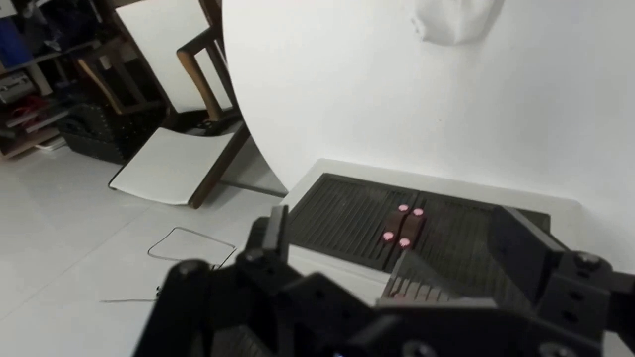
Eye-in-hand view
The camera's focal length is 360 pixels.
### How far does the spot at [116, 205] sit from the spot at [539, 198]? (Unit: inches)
54.1 in

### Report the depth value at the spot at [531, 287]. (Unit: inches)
5.2 in

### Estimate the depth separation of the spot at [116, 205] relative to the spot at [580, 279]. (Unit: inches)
50.3 in

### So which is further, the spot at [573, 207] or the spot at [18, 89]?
The spot at [18, 89]

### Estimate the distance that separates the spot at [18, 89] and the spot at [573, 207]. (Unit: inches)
97.9 in

